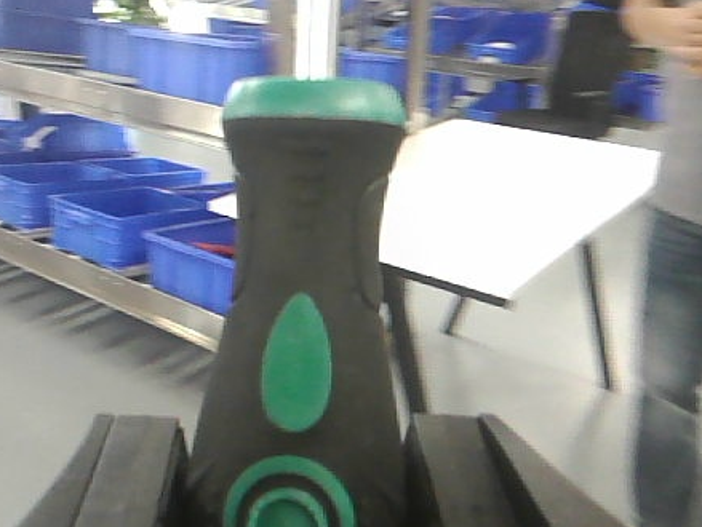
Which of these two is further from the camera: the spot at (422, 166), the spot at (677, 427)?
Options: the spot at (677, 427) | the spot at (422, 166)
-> the spot at (422, 166)
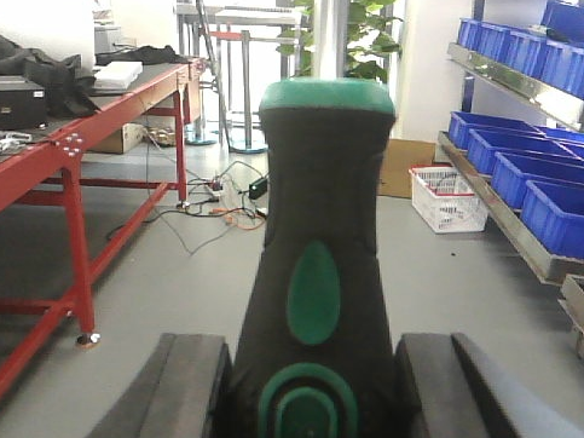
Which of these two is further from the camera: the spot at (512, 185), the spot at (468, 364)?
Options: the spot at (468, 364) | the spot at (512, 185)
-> the spot at (512, 185)
